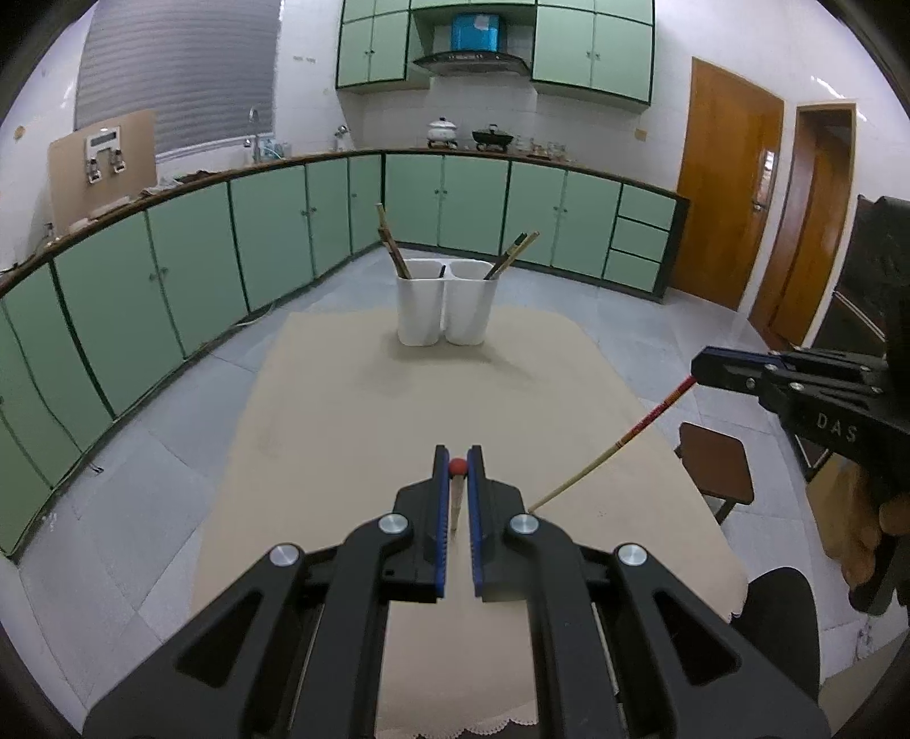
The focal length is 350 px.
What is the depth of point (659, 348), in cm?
163.2
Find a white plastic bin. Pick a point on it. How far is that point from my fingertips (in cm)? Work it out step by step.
Where the fingertips would meet: at (456, 464), depth ≈ 13.1 cm
White plastic bin: at (418, 293), depth ≈ 48.8 cm
Forward = object depth - fingertip depth = 48.8 - 13.1 = 35.7 cm
Right of the fingertips ≈ -5.5 cm
Down from the fingertips ≈ -14.8 cm
Distance = √(forward² + right² + down²) = √(35.7² + (-5.5)² + (-14.8)²) = 39.0 cm
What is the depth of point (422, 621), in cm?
23.7
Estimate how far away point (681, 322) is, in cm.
194.6
